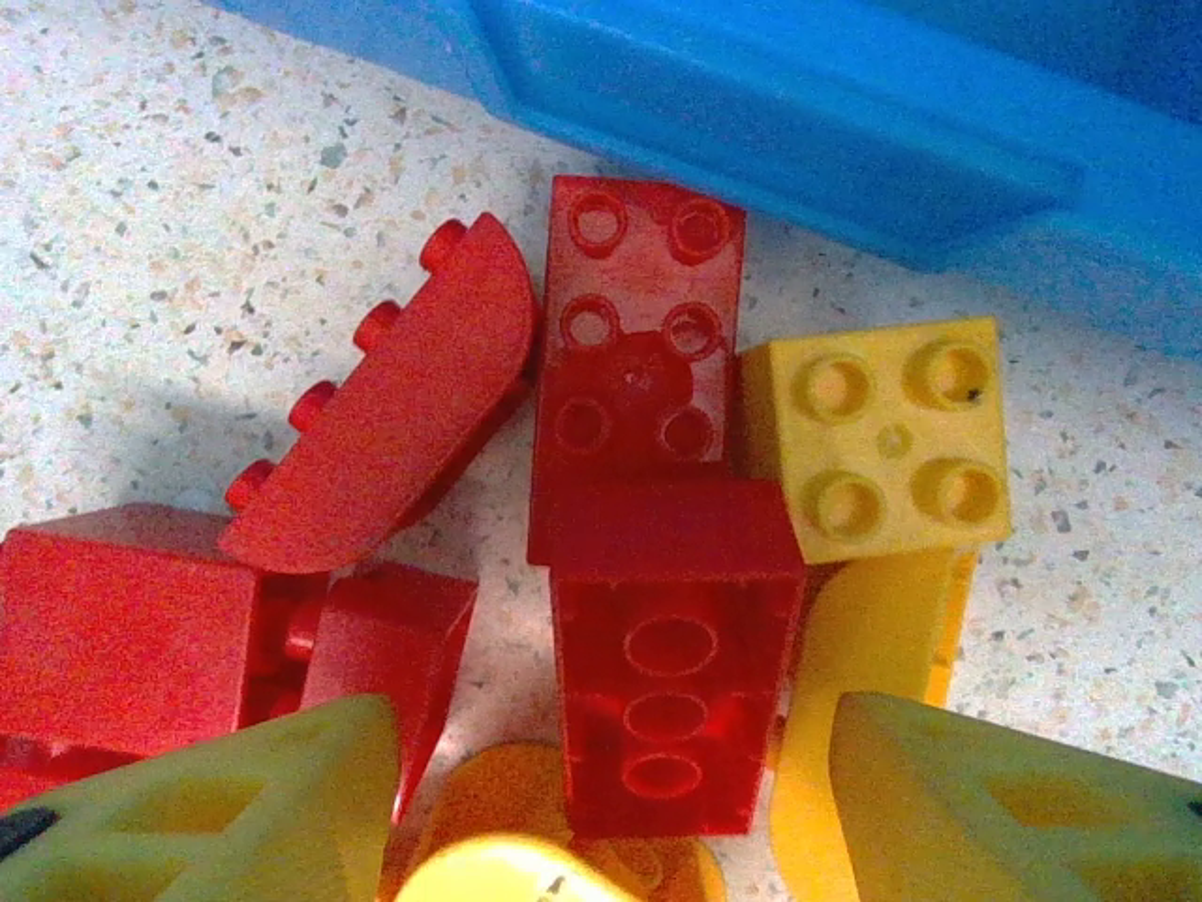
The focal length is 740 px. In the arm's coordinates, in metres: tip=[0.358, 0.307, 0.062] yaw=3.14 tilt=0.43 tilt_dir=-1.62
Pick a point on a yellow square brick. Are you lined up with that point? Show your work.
Yellow square brick: pixel (878, 431)
Where the gripper would land: (612, 703)
Offset right in the picture ≈ 0.037 m
Offset up in the picture ≈ 0.037 m
Picture right, in the arm's axes = (cos(yaw), sin(yaw)) = (cos(3.14), sin(3.14)) = (-1.000, 0.002)
Picture up, in the arm's axes = (-sin(yaw), cos(yaw)) = (-0.002, -1.000)
Move = offset right × picture right + offset up × picture up = 0.037 × (-1.000, 0.002) + 0.037 × (-0.002, -1.000) = (-0.037, -0.037) m
Target = tip + move = (0.358, 0.307) + (-0.037, -0.037) = (0.321, 0.270) m
Length of the move = √((-0.037)² + (-0.037)²) = 0.052 m
Lined up (within 0.02 m)? 0.052 ≥ 0.02, so no
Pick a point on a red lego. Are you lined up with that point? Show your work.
Red lego: pixel (645, 254)
Where the gripper would land: (612, 703)
Offset right in the picture ≈ 0.007 m
Offset up in the picture ≈ 0.066 m
Picture right, in the arm's axes = (cos(yaw), sin(yaw)) = (cos(3.14), sin(3.14)) = (-1.000, 0.002)
Picture up, in the arm's axes = (-sin(yaw), cos(yaw)) = (-0.002, -1.000)
Move = offset right × picture right + offset up × picture up = 0.007 × (-1.000, 0.002) + 0.066 × (-0.002, -1.000) = (-0.007, -0.066) m
Target = tip + move = (0.358, 0.307) + (-0.007, -0.066) = (0.351, 0.241) m
Length of the move = √((-0.007)² + (-0.066)²) = 0.066 m
Lined up (within 0.02 m)? 0.066 ≥ 0.02, so no
